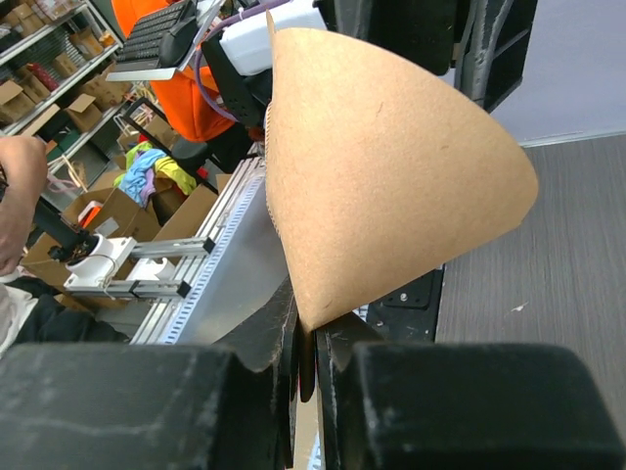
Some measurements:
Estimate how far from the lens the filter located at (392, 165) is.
~7.7 centimeters
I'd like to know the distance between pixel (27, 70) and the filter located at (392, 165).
~412.8 centimeters
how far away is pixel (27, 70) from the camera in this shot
~315.4 centimeters
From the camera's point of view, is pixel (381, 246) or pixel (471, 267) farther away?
pixel (471, 267)
